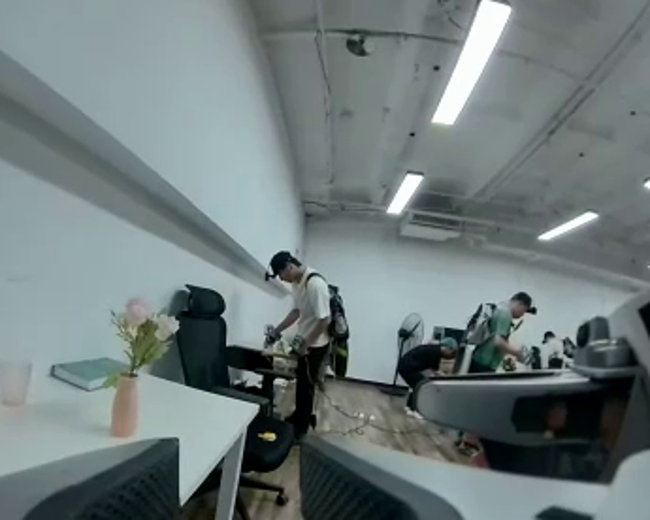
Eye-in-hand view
| sensor-to-point at [63, 228] distance | 0.60 m. |
| the point at [127, 132] z distance from camera | 0.68 m. |
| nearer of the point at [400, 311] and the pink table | Not in this picture. |
| vase (x, y) | [125, 406] |
